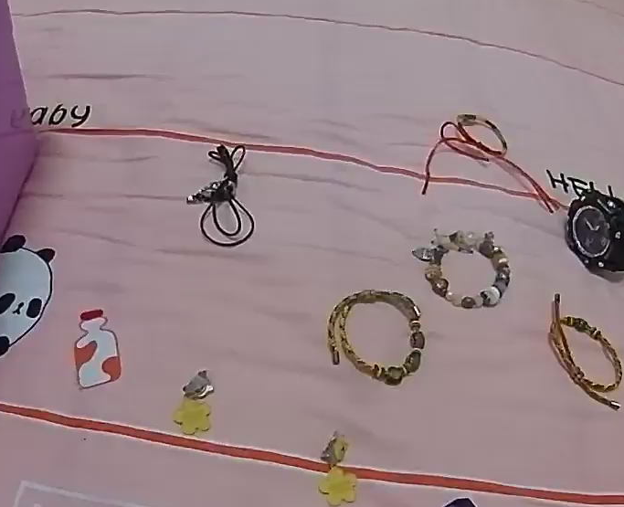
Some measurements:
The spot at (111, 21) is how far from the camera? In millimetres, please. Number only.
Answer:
564
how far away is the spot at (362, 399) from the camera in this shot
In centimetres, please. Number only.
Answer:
30.6
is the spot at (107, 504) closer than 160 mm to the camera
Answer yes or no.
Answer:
No.
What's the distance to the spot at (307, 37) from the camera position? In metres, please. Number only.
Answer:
0.558
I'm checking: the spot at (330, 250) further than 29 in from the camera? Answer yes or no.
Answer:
No.
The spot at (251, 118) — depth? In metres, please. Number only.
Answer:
0.459
